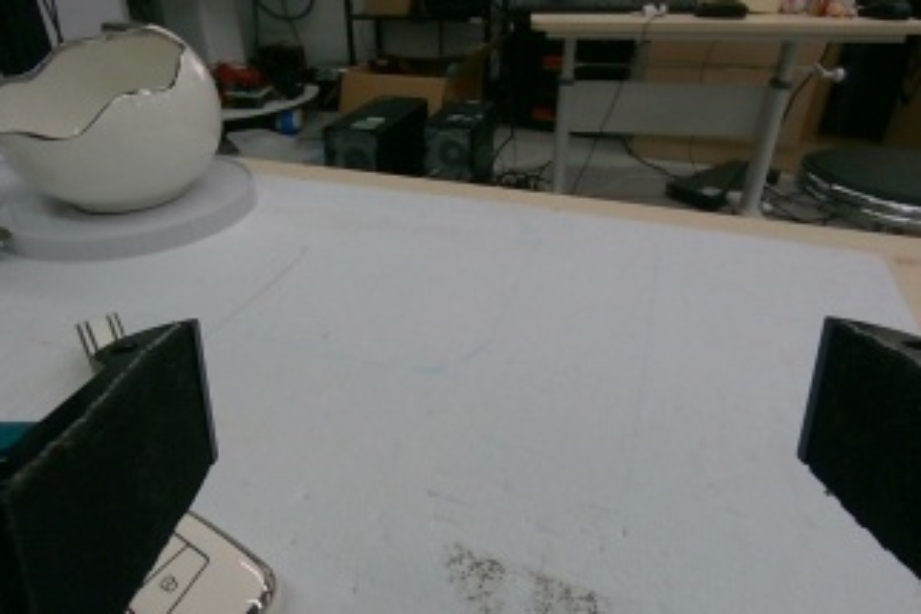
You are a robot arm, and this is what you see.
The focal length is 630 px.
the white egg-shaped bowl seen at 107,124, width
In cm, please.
about 12.9 cm
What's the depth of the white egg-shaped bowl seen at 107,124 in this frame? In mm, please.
about 349 mm
